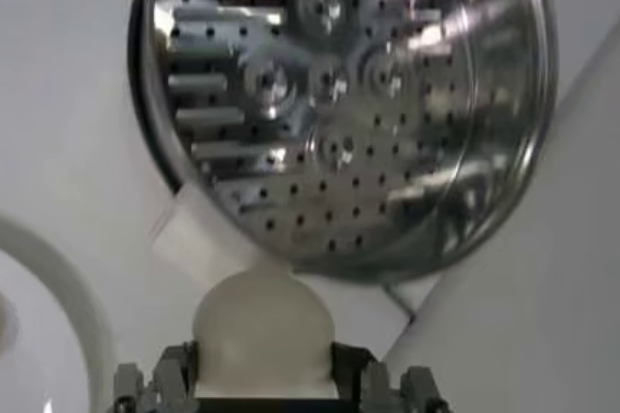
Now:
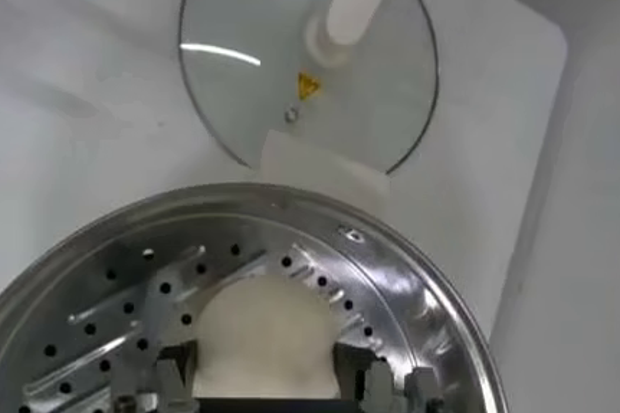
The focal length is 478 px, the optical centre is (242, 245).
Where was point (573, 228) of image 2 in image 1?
[585, 136]
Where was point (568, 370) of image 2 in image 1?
[551, 227]
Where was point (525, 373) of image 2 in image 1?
[511, 234]
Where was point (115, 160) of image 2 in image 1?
out of view
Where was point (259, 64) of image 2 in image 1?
out of view
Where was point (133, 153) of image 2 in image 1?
out of view
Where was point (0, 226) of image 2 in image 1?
out of view
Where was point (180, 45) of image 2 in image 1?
out of view
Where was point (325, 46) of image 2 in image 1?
out of view
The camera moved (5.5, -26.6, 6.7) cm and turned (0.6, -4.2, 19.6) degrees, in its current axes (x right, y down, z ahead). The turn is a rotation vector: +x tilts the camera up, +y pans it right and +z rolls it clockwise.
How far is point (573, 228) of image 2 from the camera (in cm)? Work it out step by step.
Same point in image 1: (585, 136)
Lens distortion: small
Without the rotation = (585, 136) rotated by (-0.6, 4.2, -19.6) degrees = (579, 15)
Disparity in y = 15 - 228 = -213 px
Pixels from centre = 15 - 245 = -230 px
Depth = (focal length × move down - pixels from centre × move ahead) / disparity = (478 × (-26.6) - (-230) × 6.7) / (-213) = (-12714.8 - (-1541)) / (-213) = -11173.8 / (-213) = 52.5 cm
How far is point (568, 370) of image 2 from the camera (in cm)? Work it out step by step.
Same point in image 1: (551, 227)
Lens distortion: small
Without the rotation = (551, 227) rotated by (-0.6, 4.2, -19.6) degrees = (577, 117)
Disparity in y = 117 - 370 = -253 px
Pixels from centre = 117 - 245 = -128 px
Depth = (focal length × move down - pixels from centre × move ahead) / disparity = (478 × (-26.6) - (-128) × 6.7) / (-253) = (-12714.8 - (-857.6)) / (-253) = -11857.2 / (-253) = 46.9 cm
